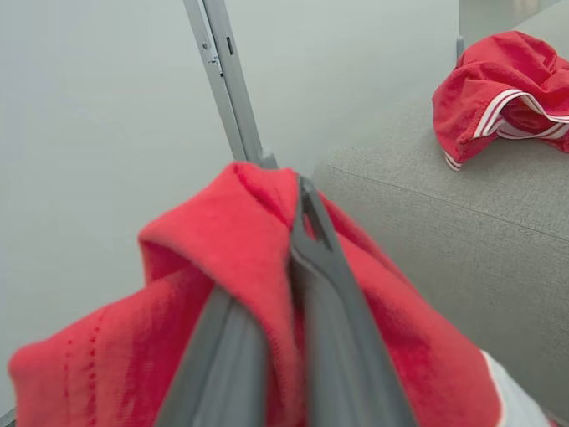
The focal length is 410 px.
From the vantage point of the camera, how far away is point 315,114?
3.221ft

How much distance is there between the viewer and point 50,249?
65.0 cm

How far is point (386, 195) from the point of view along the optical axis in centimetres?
52.9

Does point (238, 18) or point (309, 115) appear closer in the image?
point (238, 18)

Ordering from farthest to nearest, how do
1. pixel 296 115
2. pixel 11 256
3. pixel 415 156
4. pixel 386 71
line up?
pixel 386 71 > pixel 296 115 > pixel 11 256 > pixel 415 156

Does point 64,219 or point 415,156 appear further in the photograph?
point 64,219

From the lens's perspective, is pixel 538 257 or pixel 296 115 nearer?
pixel 538 257

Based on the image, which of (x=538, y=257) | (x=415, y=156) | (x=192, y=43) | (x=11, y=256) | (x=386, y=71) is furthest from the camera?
(x=386, y=71)

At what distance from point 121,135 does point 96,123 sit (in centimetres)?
4.7

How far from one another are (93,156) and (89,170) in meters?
0.024

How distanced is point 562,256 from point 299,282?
40.7 centimetres

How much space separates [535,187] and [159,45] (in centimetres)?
59.8

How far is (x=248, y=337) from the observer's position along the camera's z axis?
0.065 metres

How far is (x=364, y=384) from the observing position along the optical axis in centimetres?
5.8

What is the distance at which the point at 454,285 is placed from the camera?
479mm

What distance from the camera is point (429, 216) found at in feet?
1.590

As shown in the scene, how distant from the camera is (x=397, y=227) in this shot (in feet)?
1.694

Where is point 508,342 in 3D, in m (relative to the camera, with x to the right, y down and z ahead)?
(0.240, 0.138, 0.458)

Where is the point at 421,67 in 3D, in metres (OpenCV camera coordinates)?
(0.429, -0.456, 1.249)

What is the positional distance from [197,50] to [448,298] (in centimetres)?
57.9

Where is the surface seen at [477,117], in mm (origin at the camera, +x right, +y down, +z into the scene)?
(203, -101, 426)

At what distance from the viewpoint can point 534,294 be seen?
1.352 feet

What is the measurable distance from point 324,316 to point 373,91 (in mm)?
1135
